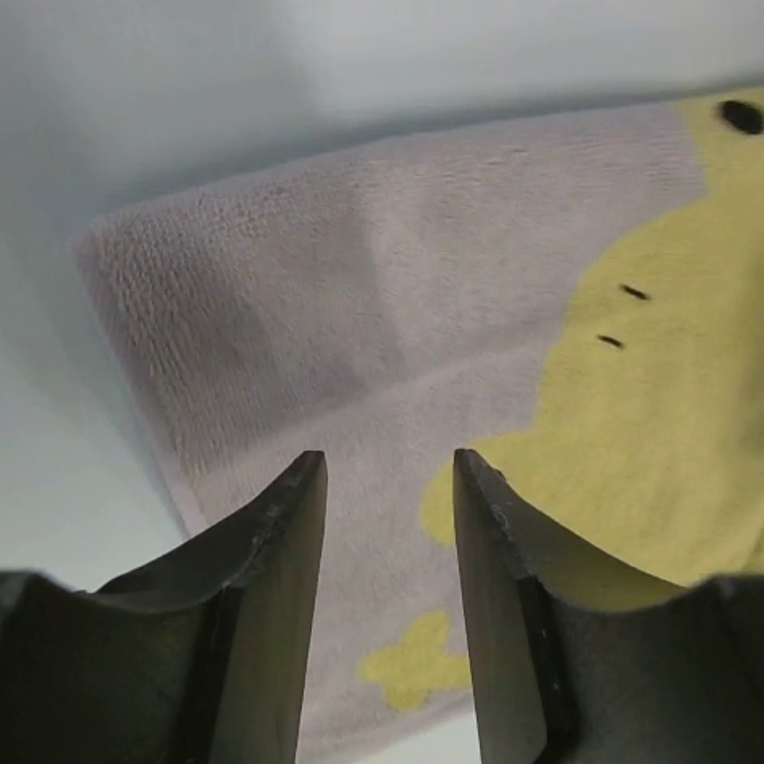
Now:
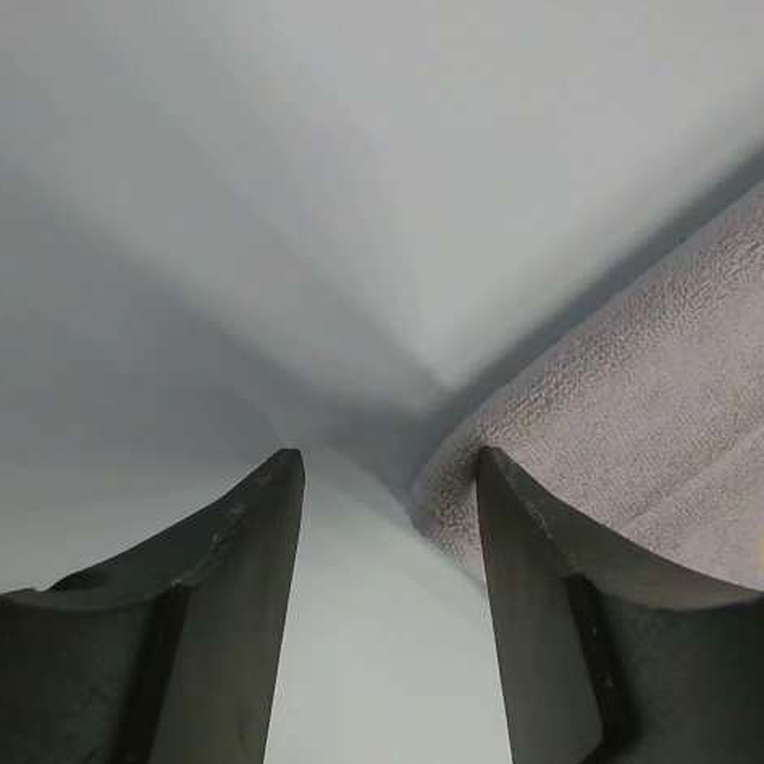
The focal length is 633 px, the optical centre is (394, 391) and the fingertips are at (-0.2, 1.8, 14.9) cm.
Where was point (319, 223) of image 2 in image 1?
out of view
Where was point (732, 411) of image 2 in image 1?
[449, 330]
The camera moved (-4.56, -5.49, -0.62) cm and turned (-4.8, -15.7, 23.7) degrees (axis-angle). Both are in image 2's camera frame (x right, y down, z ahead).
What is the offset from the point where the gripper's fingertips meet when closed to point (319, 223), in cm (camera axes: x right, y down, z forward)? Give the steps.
Same point in image 1: out of view, so can't triangulate
Depth ≈ 13.2 cm
Right of the camera = (x - centre x) * depth / focal length = (319 - 394) * 13.2 / 633 = -1.6 cm
Down from the camera = (y - centre y) * depth / focal length = (223 - 391) * 13.2 / 633 = -3.5 cm
Offset = (right, down, depth) - fingertips = (-1.6, -3.5, 13.2) - (-0.2, 1.8, 14.9) = (-1.4, -5.3, -1.7) cm
Between the fingers? no
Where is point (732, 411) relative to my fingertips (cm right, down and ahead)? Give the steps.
Same point in image 1: (449, 330)
Lens distortion: small
With the camera's turn undone = (449, 330) rotated by (4.8, 15.7, -23.7) degrees = (586, 217)
Parallax in y = 217 - 411 = -194 px
Pixels from centre = 217 - 391 = -174 px
Depth = (focal length * move down - pixels from centre * move ahead) / parallax = (633 * (-5.49) - (-174) * (-0.62)) / (-194) = (-3475.17 - 107.88) / (-194) = -3583.05 / (-194) = 18.5 cm
Right of the camera = (x - centre x) * depth / focal length = (732 - 394) * 18.5 / 633 = 9.9 cm
Down from the camera = (y - centre y) * depth / focal length = (411 - 391) * 18.5 / 633 = 0.6 cm
Offset = (right, down, depth) - fingertips = (9.9, 0.6, 18.5) - (-0.2, 1.8, 14.9) = (10.1, -1.2, 3.6) cm
Between the fingers? no
